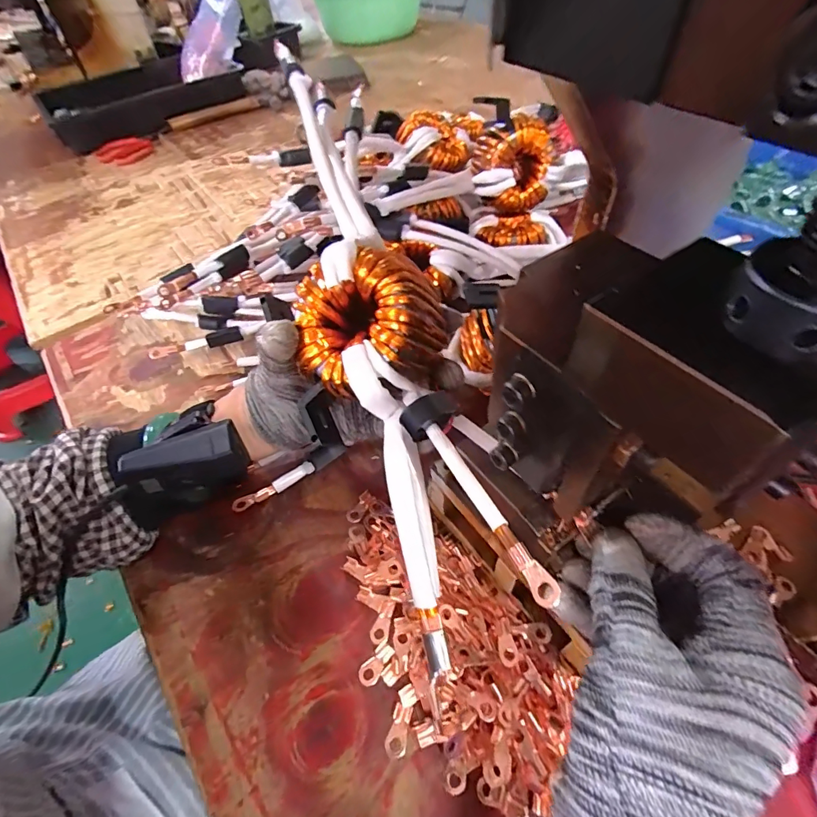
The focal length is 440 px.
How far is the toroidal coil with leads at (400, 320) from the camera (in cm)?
23.3
